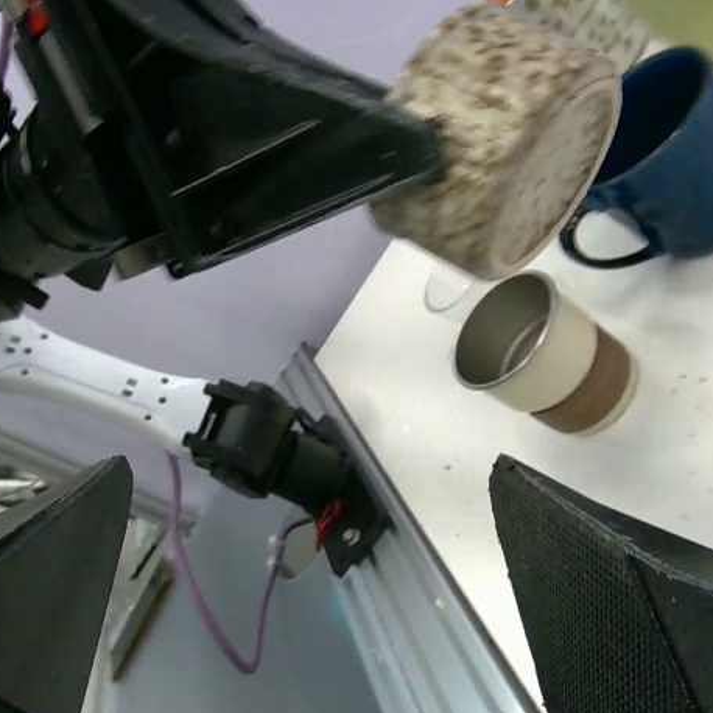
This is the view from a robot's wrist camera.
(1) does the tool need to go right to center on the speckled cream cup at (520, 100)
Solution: yes
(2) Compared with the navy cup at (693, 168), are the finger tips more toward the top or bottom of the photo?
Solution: bottom
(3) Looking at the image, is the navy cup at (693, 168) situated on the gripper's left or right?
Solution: right
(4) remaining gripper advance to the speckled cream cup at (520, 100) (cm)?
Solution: about 6.4 cm
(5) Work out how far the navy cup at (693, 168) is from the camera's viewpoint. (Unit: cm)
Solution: about 31.3 cm
